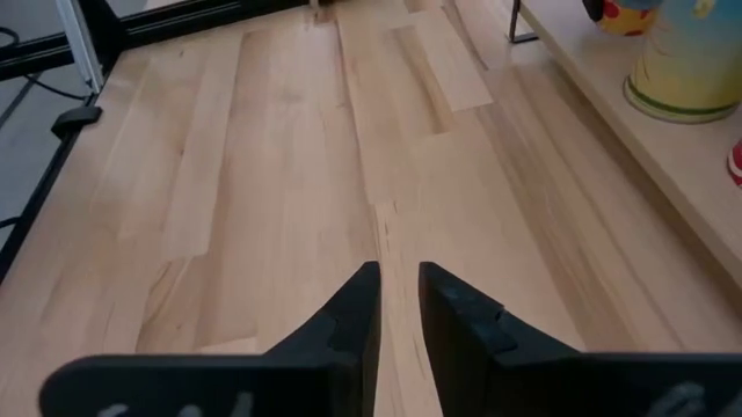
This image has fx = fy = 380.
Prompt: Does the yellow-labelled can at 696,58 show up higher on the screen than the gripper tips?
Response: Yes.

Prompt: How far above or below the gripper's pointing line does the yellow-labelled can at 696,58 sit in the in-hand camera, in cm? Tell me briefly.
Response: About 6.3 cm up.

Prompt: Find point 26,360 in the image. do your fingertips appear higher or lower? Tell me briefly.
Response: The fingertips are higher in the image.

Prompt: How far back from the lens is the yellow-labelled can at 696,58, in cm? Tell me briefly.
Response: About 22.2 cm.

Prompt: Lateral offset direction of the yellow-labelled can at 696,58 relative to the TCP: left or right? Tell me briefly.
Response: Right, as far as I can tell.

